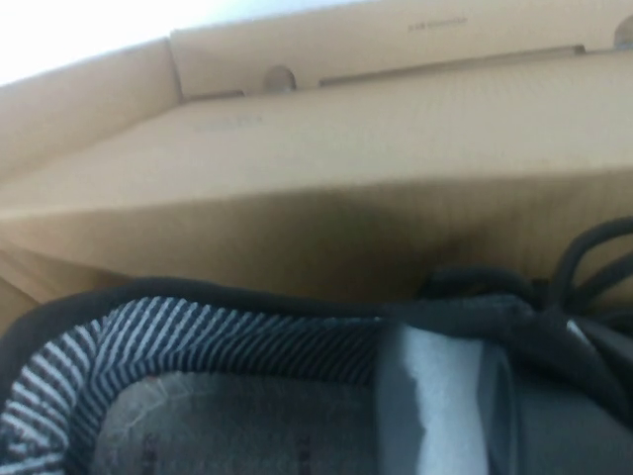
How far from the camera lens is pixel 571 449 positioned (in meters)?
0.061

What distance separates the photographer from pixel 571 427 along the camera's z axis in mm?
68
